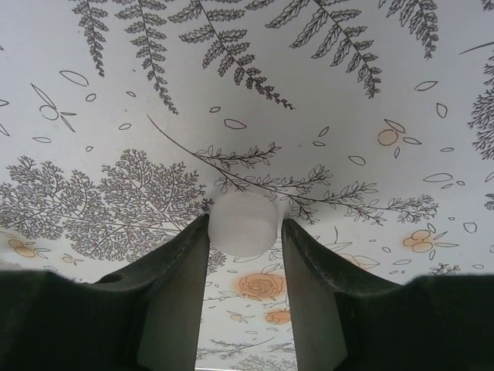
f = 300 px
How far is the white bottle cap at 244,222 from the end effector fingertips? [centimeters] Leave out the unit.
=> 1.4
